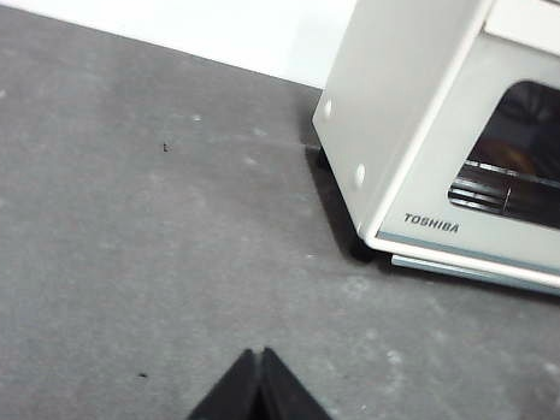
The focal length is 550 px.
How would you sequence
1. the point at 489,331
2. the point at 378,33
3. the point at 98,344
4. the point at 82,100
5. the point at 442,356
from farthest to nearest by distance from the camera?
1. the point at 82,100
2. the point at 378,33
3. the point at 489,331
4. the point at 442,356
5. the point at 98,344

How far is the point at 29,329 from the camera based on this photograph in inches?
10.27

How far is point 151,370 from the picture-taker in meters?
0.264

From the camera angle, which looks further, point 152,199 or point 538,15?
point 152,199

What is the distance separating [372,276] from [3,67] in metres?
0.377

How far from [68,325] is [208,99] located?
36.9 cm

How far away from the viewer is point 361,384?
0.998 feet

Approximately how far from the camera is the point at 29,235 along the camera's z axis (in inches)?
12.51

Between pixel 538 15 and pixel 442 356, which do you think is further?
pixel 442 356

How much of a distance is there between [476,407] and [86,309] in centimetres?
22.8

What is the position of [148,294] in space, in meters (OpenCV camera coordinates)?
(-0.075, 0.048, 0.308)

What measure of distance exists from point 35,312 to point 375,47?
12.01 inches

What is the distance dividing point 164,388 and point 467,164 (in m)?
0.231

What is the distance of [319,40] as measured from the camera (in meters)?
0.726

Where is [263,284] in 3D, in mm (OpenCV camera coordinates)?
(-11, 48, 350)

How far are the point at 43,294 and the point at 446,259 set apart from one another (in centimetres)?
26.7

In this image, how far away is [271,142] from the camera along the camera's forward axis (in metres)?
0.547

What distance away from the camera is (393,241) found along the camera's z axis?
38.3cm

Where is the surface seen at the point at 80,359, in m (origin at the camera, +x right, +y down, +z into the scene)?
(-0.095, 0.071, 0.256)

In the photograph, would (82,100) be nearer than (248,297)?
No

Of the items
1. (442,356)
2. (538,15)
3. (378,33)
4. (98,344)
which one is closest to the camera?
(98,344)

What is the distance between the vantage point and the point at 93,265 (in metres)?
0.314

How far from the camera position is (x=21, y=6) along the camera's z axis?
64.2 cm
